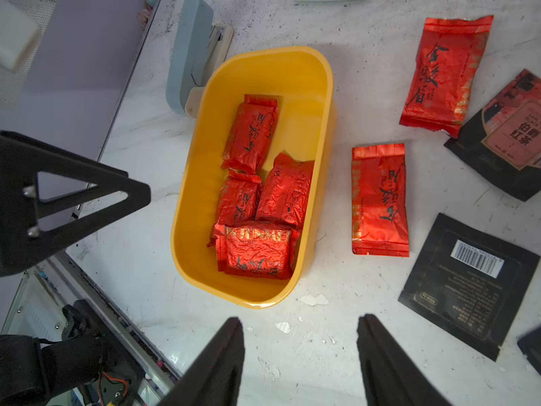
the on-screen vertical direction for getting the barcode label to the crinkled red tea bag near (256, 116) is up
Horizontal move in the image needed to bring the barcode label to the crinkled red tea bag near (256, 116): left.
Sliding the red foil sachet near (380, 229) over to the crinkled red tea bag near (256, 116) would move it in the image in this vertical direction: up.
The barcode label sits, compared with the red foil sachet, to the right in the photo.
